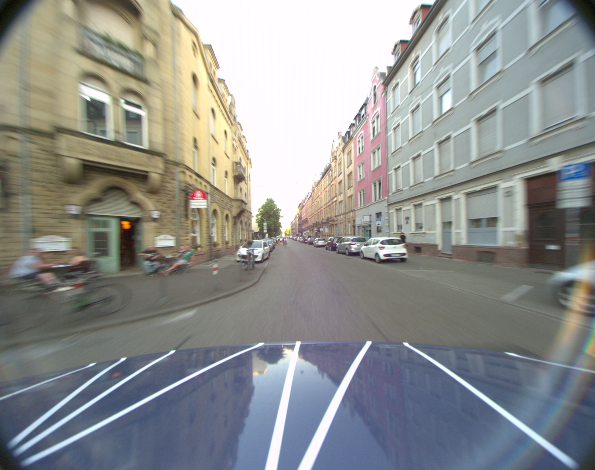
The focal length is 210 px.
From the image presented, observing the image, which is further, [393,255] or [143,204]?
[393,255]

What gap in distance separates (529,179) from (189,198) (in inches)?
610

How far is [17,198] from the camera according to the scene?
22.7 ft

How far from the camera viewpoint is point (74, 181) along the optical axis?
7.48 m

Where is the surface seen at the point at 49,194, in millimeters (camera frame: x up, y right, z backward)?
(1500, -8636, -7240)

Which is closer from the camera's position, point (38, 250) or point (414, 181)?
point (38, 250)

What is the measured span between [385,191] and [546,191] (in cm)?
1241

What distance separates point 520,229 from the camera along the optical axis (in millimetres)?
8731

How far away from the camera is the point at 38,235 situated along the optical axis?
23.4ft

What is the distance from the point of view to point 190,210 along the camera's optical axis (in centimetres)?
1084

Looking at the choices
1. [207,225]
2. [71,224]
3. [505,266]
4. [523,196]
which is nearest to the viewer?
[71,224]

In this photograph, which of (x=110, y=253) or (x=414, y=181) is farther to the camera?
(x=414, y=181)

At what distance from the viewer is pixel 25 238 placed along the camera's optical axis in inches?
275

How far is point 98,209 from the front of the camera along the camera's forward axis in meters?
8.45

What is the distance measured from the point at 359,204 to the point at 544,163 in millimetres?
19456

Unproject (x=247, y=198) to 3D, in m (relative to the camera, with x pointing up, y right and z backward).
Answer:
(5.46, -7.26, -29.38)

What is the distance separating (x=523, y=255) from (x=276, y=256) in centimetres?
1580

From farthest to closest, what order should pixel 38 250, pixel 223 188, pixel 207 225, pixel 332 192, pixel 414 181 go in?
pixel 332 192 → pixel 223 188 → pixel 414 181 → pixel 207 225 → pixel 38 250

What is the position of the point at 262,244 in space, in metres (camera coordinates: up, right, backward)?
(-0.53, -2.56, -14.86)

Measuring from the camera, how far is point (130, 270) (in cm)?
1051

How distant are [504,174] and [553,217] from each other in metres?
2.55

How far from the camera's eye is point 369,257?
13.1 meters

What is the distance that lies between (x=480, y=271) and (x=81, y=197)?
16412 mm
